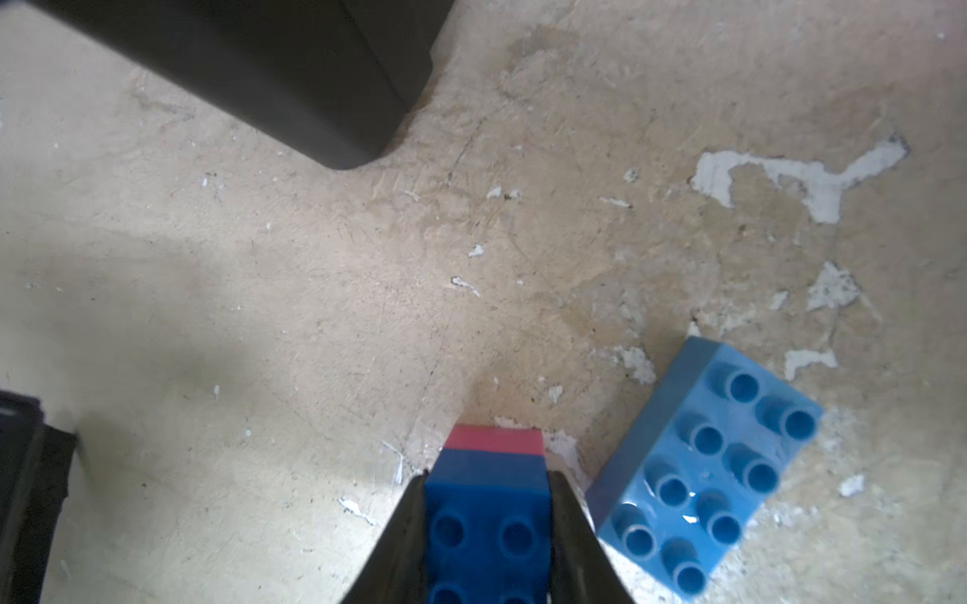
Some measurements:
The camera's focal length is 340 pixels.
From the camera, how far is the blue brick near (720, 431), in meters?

Approximately 0.094 m.

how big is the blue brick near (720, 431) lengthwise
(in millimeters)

Around 63 mm long.

